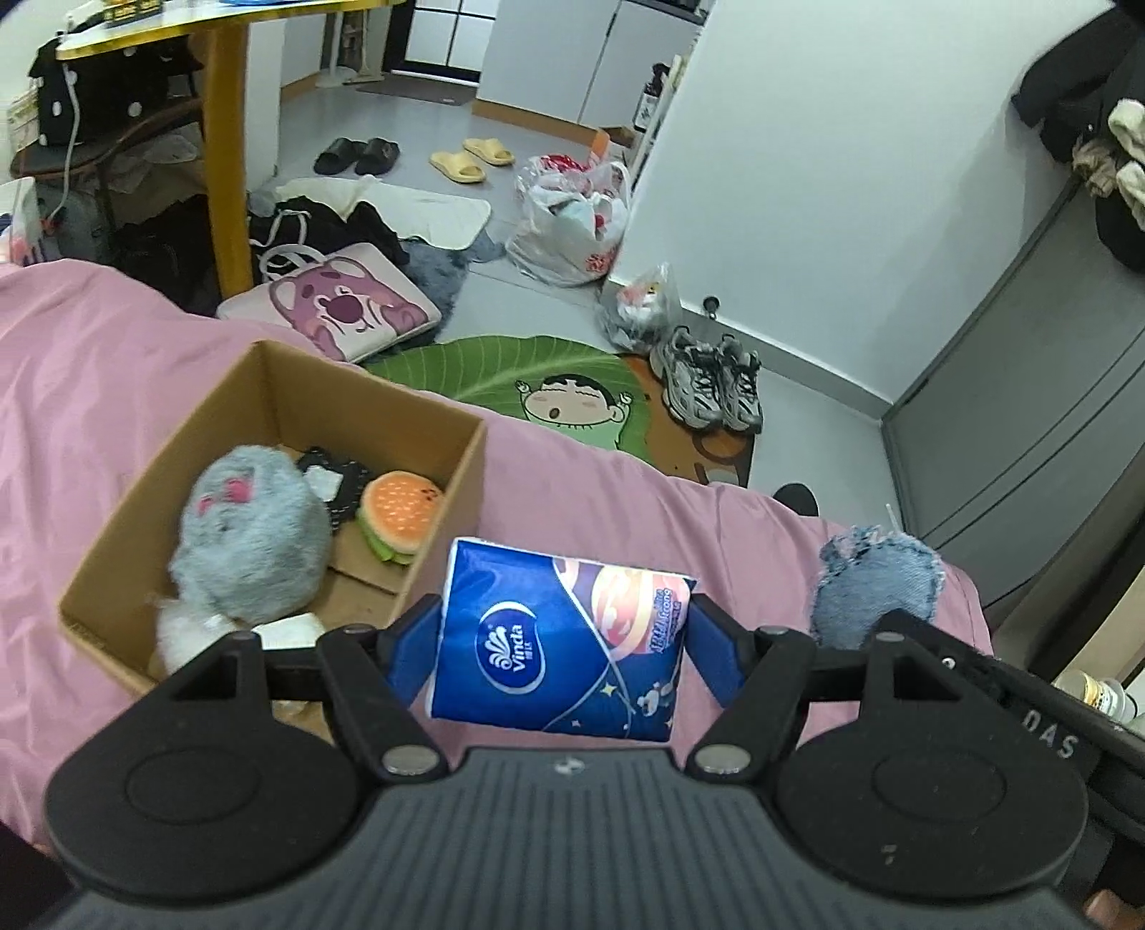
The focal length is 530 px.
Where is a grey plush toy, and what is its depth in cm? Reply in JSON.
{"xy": [252, 554], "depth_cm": 23.0}
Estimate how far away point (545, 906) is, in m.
0.038
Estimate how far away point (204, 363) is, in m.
0.352
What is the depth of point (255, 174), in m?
1.245
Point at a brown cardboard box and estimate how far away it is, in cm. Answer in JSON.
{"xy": [288, 398], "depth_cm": 30.6}
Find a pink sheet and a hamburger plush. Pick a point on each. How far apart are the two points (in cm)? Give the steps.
Pink sheet: pixel (117, 408), depth ~ 30.9 cm
Hamburger plush: pixel (399, 501), depth ~ 30.4 cm
Gap in the image plane ~ 26.8 cm
Depth gap = 30.9 - 30.4 = 0.5 cm
Distance = sqrt(gap in the image plane**2 + depth gap**2) = sqrt(26.8**2 + 0.5**2) = 26.8 cm
